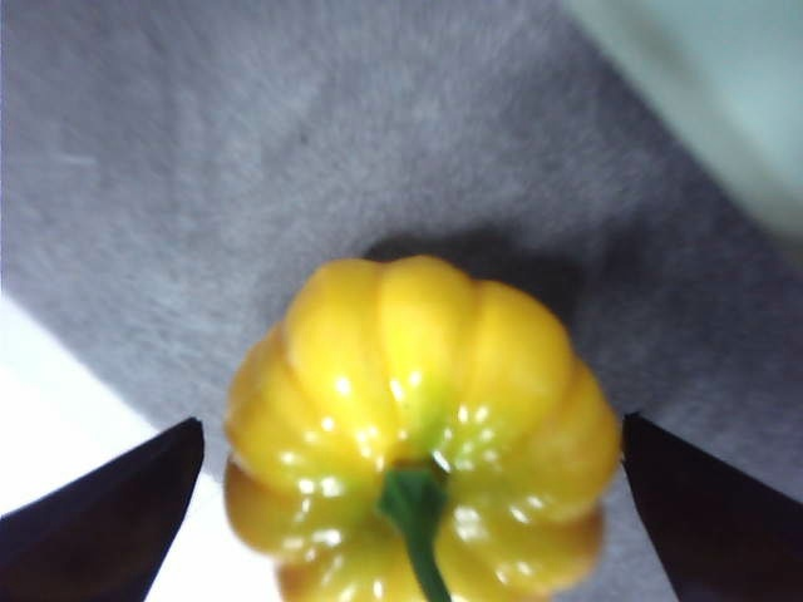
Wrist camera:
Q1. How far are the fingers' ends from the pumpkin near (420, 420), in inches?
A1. Roughly 1.2 inches

